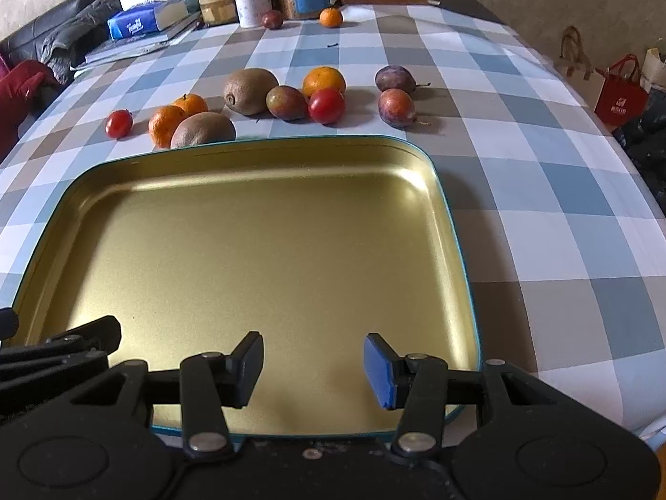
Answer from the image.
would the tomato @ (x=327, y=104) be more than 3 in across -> No
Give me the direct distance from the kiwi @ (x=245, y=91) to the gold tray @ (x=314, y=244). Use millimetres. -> The distance is about 187 mm.
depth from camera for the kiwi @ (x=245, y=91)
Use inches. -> Approximately 12.8 in.
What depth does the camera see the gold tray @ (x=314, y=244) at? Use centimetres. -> I'd say 24.7 cm.
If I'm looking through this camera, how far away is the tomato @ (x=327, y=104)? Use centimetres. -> Close to 31.3 cm.
